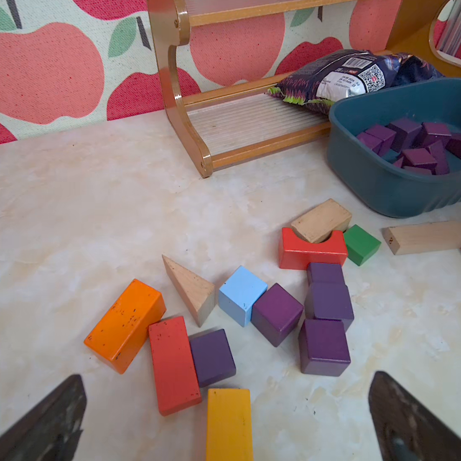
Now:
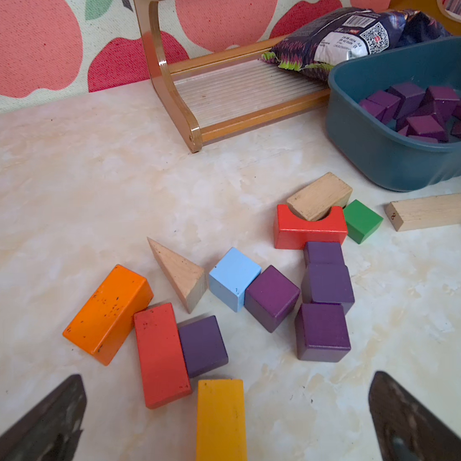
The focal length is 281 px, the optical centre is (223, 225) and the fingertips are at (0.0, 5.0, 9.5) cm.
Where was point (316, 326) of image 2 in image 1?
[318, 341]
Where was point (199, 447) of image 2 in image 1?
[209, 451]
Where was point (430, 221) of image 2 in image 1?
[426, 246]
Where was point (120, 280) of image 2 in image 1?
[137, 293]
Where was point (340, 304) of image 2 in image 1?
[340, 320]
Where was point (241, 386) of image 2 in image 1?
[248, 396]
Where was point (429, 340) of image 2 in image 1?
[425, 358]
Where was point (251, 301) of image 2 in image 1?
[258, 317]
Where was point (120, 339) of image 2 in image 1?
[135, 349]
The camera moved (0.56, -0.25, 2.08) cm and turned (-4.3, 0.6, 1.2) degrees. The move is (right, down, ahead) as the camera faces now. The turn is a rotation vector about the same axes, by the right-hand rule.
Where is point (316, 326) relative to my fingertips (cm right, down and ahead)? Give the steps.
Same point in image 1: (318, 341)
Lens distortion: small, but non-square pixels can throw off triangulation
Estimated depth ≈ 18.9 cm
Right of the camera ≈ 6.3 cm
Down from the camera ≈ 6.4 cm
From the fingertips = (right, down, depth) - fingertips = (6.3, 6.4, 18.9) - (0.0, 5.0, 9.5) = (6.3, 1.4, 9.4) cm
If I closed now, would that point be between the fingertips? no
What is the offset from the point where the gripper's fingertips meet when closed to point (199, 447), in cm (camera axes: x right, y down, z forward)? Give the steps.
Same point in image 1: (209, 451)
Lens distortion: small
Without the rotation = (209, 451) rotated by (4.3, -0.6, -1.2) degrees = (211, 419)
Parallax in y = 419 - 447 = -28 px
Pixels from centre = 419 - 225 = 194 px
Depth = (focal length * move down - pixels from centre * move ahead) / parallax = (281 * (-0.25) - 194 * 2.08) / (-28) = (-70.25 - 403.52) / (-28) = -473.77 / (-28) = 16.9 cm
Right of the camera ≈ -1.4 cm
Down from the camera ≈ 12.5 cm
From the fingertips = (right, down, depth) - fingertips = (-1.4, 12.5, 16.9) - (0.0, 5.0, 9.5) = (-1.4, 7.5, 7.4) cm
If I closed now, would that point be between the fingertips? no
